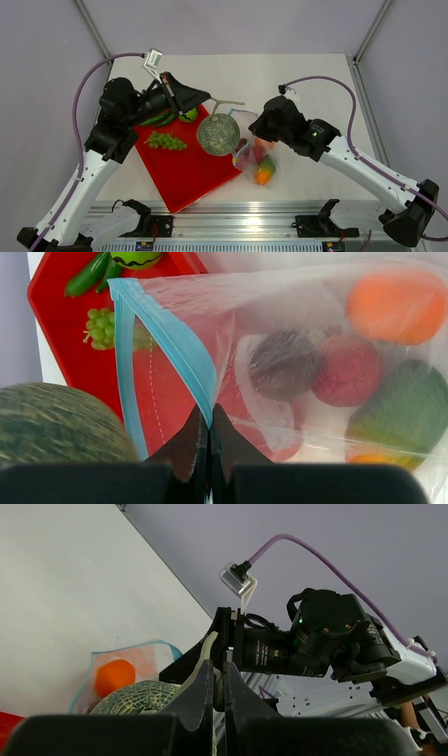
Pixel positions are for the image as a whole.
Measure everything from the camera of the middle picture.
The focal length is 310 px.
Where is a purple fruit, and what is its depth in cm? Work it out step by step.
Location: (284, 363)
Edge pixels: (255, 387), (312, 344)
Size in the image = sqrt((312 - 255)^2 + (387 - 344)^2) = 71 px
Actual size ≈ 7.6 cm
Depth = focal length * actual size / size in the image = 310 * 7.6 / 71 = 33.2 cm
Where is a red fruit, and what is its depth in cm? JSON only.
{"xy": [347, 371], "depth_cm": 31.1}
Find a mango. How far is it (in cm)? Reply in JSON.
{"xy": [402, 410], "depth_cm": 30.1}
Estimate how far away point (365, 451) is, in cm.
31.2
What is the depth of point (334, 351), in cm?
31.8
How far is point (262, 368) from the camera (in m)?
0.330
